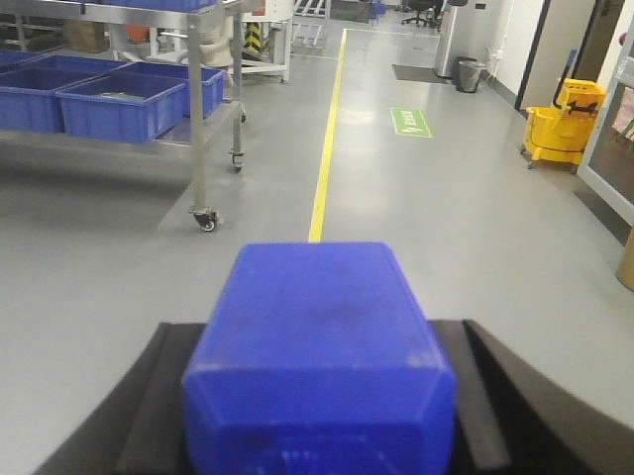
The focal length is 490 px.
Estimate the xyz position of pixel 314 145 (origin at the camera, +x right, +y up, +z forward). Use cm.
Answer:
(-1.4, 46.5, 316.8)

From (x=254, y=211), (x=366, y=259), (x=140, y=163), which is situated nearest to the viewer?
(x=366, y=259)

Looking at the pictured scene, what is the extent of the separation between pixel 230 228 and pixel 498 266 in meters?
1.101

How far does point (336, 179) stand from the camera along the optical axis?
8.927 ft

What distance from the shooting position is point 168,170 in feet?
8.684

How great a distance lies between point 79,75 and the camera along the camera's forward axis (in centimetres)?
229.8

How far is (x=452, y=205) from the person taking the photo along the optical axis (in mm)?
2547

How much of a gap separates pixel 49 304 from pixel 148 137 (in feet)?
2.167

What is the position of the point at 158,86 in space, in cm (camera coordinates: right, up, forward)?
(-68.9, 59.2, 228.4)

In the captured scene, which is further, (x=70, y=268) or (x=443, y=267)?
(x=443, y=267)

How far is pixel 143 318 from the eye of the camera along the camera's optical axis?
63.94 inches

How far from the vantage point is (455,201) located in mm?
2600

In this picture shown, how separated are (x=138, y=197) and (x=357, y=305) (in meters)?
2.414

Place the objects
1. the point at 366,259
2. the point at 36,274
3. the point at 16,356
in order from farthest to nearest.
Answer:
1. the point at 36,274
2. the point at 16,356
3. the point at 366,259

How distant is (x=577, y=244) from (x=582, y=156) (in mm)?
744

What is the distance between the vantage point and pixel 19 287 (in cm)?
171.9

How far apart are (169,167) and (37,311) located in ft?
3.969

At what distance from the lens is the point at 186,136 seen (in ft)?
6.843

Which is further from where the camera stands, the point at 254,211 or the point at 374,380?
the point at 254,211

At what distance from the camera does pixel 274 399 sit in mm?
73

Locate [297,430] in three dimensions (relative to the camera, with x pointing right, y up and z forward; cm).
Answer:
(-0.3, -2.8, 7.0)

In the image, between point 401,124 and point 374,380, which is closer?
point 374,380

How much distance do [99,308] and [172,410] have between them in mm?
1719
